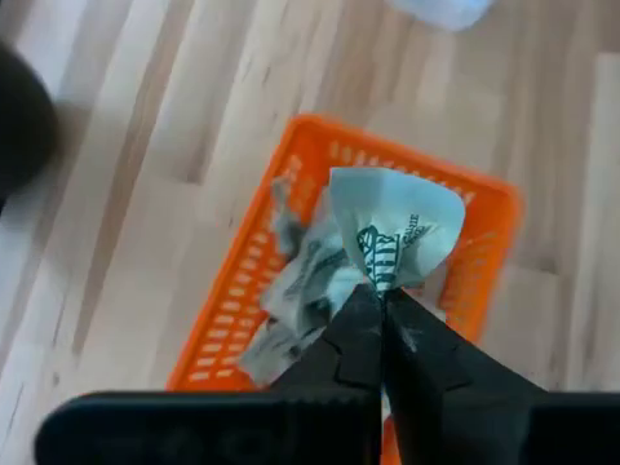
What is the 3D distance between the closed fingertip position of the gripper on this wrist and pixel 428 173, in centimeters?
11.0

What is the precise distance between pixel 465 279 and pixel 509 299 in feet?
0.156

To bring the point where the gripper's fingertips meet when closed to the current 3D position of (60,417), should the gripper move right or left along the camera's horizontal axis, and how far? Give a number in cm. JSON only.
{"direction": "left", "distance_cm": 4.1}

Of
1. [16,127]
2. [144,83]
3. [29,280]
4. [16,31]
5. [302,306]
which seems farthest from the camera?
[16,31]

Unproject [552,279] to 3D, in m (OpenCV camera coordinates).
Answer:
(0.138, 0.027, 0.226)

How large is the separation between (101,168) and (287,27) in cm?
15.5

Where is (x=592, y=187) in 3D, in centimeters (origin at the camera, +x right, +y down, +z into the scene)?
(16.8, -2.7, 23.5)

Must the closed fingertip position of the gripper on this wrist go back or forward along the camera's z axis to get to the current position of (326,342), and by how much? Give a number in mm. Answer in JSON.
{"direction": "back", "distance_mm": 34}

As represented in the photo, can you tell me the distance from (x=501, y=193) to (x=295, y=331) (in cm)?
12.0

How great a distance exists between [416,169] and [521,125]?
10.0 centimetres

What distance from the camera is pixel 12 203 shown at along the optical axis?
0.938 ft

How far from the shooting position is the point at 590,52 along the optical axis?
25.5cm

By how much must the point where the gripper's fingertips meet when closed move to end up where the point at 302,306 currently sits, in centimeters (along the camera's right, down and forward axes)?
(-2.3, 1.8, 10.6)

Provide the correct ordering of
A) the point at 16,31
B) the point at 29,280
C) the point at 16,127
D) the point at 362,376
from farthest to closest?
the point at 16,31, the point at 29,280, the point at 16,127, the point at 362,376

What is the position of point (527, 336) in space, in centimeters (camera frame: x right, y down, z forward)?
(12.1, 5.8, 22.1)

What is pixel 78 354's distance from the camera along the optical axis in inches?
10.08

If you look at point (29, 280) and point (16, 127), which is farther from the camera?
point (29, 280)

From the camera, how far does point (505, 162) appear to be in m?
0.246

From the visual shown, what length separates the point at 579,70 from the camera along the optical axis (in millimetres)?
253

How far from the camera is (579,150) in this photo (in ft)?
0.791

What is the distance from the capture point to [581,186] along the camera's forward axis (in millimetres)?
236

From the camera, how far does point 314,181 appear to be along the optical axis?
0.236 metres

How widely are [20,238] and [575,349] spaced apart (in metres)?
0.340

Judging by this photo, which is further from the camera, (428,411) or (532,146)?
(532,146)

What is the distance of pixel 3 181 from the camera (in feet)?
0.829

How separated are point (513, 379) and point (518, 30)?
27.9 cm

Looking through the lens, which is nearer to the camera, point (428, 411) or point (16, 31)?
point (428, 411)
